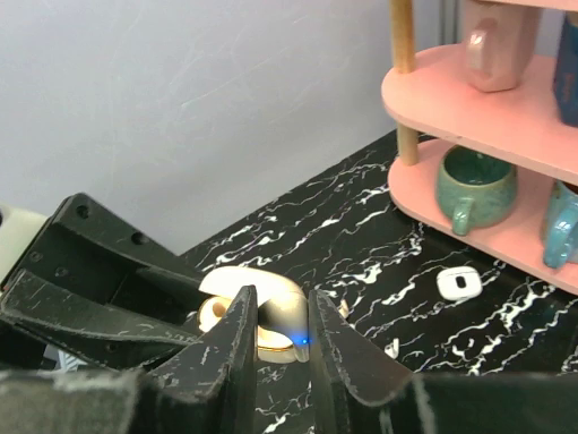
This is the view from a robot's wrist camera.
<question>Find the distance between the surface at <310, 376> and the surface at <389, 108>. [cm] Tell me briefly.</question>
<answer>Approximately 35.8 cm.</answer>
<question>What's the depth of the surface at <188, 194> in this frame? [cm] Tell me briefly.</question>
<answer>75.6 cm, roughly.</answer>
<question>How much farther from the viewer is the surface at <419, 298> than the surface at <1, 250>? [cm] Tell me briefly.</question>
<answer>36.8 cm.</answer>
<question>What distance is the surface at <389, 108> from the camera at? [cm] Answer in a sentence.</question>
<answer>It's 57.3 cm away.</answer>
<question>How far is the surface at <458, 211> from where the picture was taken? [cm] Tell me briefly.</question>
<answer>Around 55.4 cm.</answer>
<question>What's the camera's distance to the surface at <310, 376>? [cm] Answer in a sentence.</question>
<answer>It's roughly 55.8 cm from the lens.</answer>
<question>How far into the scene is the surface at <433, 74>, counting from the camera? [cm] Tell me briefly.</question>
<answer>Maybe 59.5 cm.</answer>
